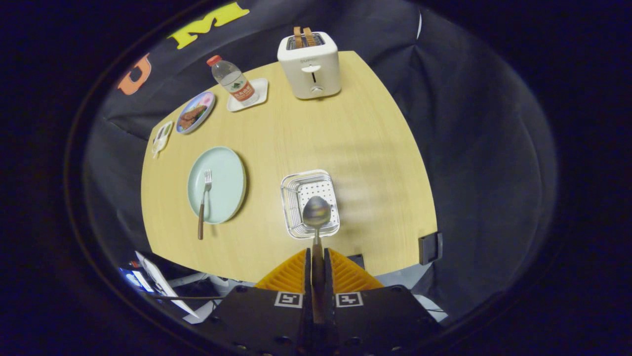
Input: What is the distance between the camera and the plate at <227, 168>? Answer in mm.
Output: 350 mm
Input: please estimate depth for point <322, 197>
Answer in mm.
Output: 314 mm
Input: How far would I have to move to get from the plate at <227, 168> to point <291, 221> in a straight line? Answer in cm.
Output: 22.1 cm
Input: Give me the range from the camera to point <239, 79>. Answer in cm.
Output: 27.2 cm
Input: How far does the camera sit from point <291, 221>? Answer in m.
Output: 0.312 m
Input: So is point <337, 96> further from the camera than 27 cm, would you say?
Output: yes
